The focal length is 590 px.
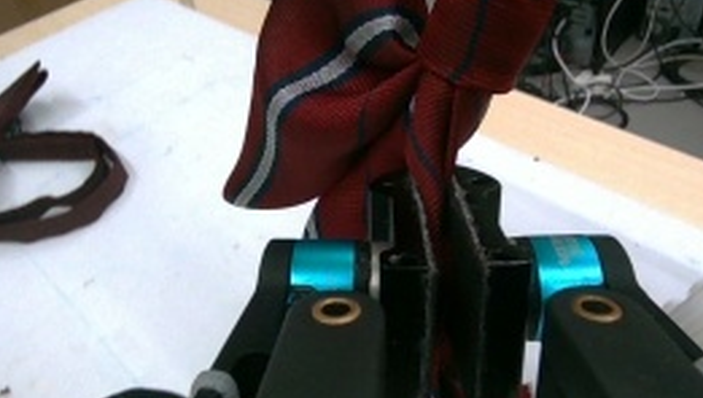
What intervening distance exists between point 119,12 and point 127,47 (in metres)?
0.069

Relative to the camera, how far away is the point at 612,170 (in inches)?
11.89

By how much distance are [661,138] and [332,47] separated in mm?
1341

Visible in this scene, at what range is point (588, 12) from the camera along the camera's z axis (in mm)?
1374

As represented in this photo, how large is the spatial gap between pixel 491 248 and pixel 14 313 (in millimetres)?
258

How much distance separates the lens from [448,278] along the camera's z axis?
96mm

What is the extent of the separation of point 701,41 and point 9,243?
5.318 ft

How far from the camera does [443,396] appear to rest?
0.102m

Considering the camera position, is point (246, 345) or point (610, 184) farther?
point (610, 184)

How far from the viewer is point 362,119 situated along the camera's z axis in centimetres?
11.2

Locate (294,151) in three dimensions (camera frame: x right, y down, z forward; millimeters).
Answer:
(-12, -10, 128)

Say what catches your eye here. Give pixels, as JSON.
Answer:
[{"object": "bow tie", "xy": [389, 49]}]

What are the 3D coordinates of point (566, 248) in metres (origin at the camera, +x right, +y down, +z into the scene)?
(0.033, 0.008, 0.088)

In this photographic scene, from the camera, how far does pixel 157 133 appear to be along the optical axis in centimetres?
36.1

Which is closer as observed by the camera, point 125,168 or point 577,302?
point 577,302

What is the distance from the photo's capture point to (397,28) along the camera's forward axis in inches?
3.90

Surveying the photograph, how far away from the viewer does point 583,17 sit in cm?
139.2
